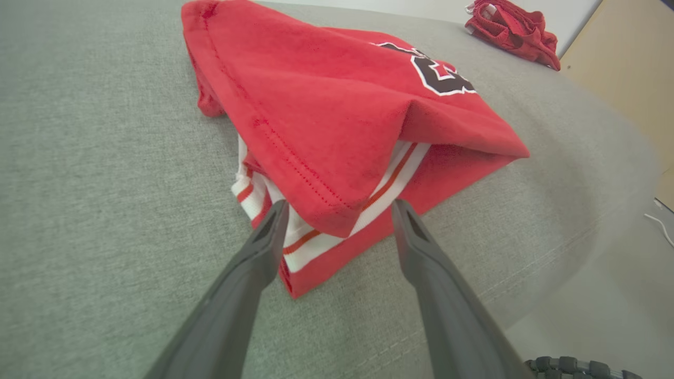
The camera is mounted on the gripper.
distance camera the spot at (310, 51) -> Looks like 16.9 centimetres.
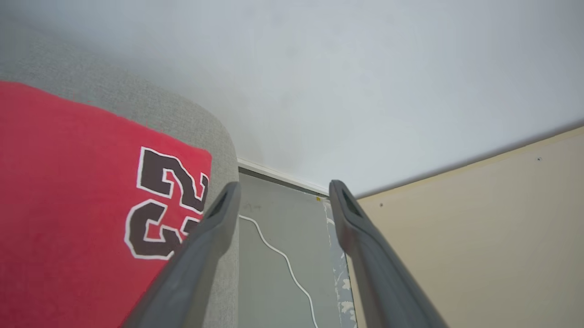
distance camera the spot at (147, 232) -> Looks like 15.9 centimetres.
